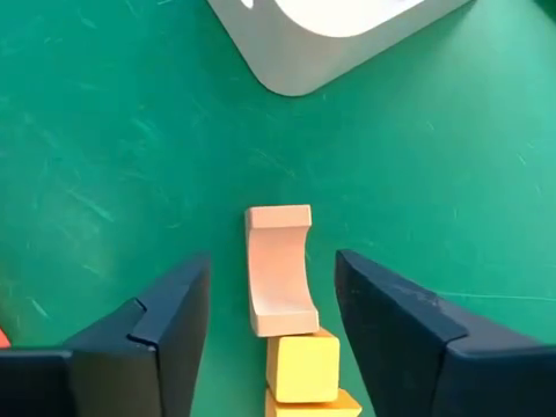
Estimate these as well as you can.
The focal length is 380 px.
What's the camera depth reading for the surface at (x=81, y=263)? (Unit: centimeters) Answer in JSON.
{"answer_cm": 19.2}
How far does the camera sit from the surface at (x=424, y=317)? (Unit: centimeters) Answer in JSON.
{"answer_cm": 6.8}
Check if the surface at (x=33, y=58) is closer to camera than the surface at (x=507, y=60). Answer in JSON.
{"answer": true}
camera-to-surface at (x=547, y=203) minus camera-to-surface at (x=217, y=339)? (Unit: centimeters) Answer in JSON.
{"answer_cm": 4.5}
What distance is the surface at (x=315, y=175) from the camera at? (Unit: centimeters) Answer in JSON.
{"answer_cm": 22.1}
From the surface at (x=33, y=58), how far is the surface at (x=424, y=317)? (Unit: centimeters) Answer in JSON.
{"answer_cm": 23.5}
